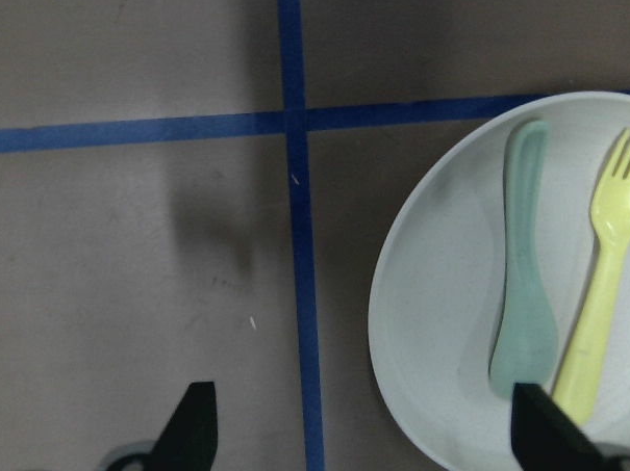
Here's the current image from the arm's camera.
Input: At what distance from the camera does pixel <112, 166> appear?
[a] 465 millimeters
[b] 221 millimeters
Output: [b] 221 millimeters
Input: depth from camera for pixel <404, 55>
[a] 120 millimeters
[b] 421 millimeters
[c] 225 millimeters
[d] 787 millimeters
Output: [c] 225 millimeters
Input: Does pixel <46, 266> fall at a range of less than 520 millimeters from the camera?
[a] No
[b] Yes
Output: [b] Yes
